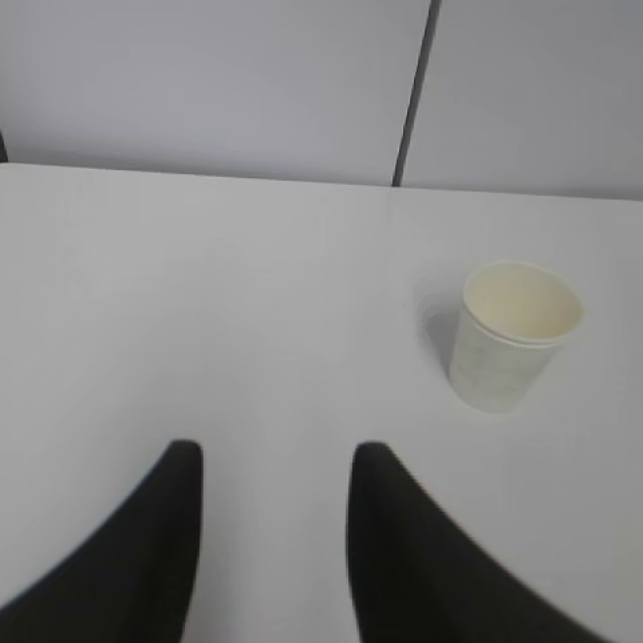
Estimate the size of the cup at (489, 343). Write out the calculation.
Physical span ≈ 10.1 cm
Endpoints: (455, 389), (546, 270)
Span in the image = √((546 − 455)² + (389 − 270)²) = 150 px
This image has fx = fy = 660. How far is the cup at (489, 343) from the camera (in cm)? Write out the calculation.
Distance = focal length × physical span / span in the image = 660 × 10.1 / 150 = 44.4 cm
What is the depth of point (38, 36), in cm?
56.6
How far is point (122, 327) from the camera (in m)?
0.497
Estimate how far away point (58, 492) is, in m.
0.400
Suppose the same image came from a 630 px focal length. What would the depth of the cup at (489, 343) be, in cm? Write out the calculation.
Distance = focal length × physical span / span in the image = 630 × 10.1 / 150 = 42.4 cm
